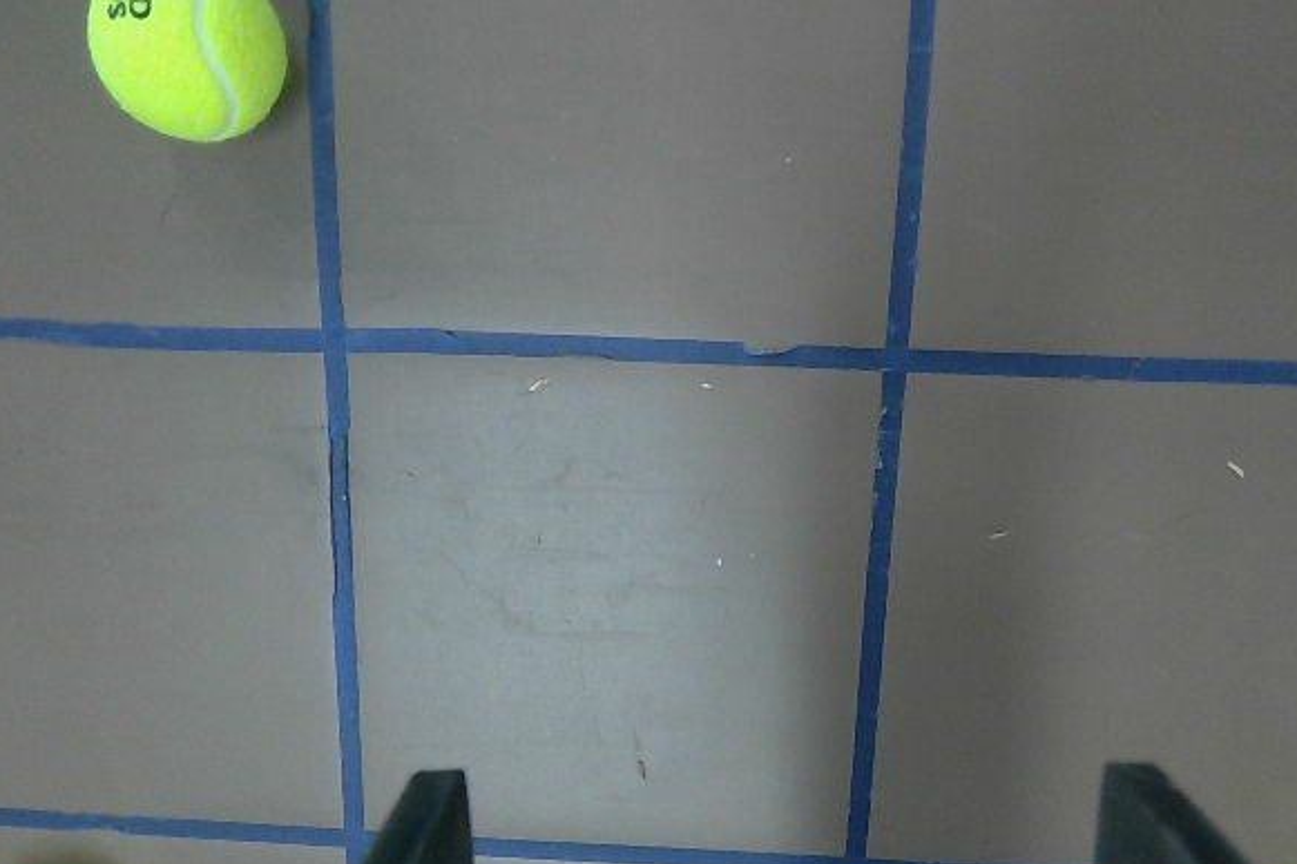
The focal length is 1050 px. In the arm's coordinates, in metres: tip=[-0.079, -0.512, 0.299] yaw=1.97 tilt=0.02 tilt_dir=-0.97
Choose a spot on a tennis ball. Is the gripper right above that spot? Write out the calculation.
Tennis ball: pixel (195, 68)
Where the gripper would land: (766, 477)
Error right in the picture ≈ -0.198 m
Error up in the picture ≈ 0.157 m
Picture right, in the arm's axes = (cos(yaw), sin(yaw)) = (cos(1.97), sin(1.97)) = (-0.389, 0.921)
Picture up, in the arm's axes = (-sin(yaw), cos(yaw)) = (-0.921, -0.389)
Move = error right × picture right + error up × picture up = -0.198 × (-0.389, 0.921) + 0.157 × (-0.921, -0.389) = (-0.068, -0.243) m
New position = tip + move = (-0.079, -0.512) + (-0.068, -0.243) = (-0.147, -0.755) m
Distance to move = √((-0.068)² + (-0.243)²) = 0.252 m
Lined up (within 0.02 m)? 0.252 ≥ 0.02, so no
